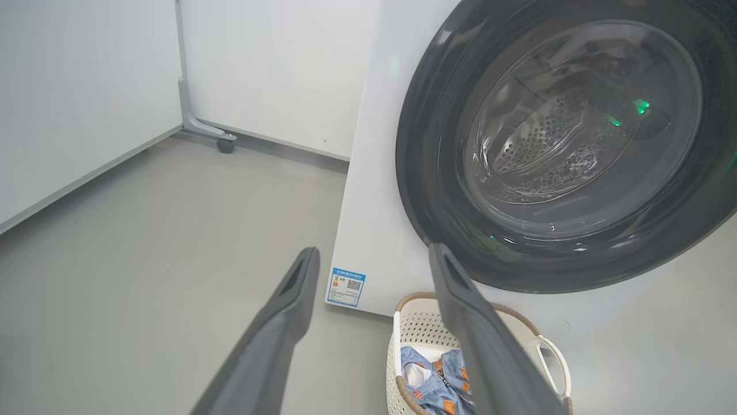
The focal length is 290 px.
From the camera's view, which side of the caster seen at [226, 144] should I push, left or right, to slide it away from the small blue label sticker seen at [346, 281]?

Right.

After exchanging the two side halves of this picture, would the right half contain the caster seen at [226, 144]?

Yes.

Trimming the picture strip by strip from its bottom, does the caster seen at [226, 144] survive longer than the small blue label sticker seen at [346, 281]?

Yes.

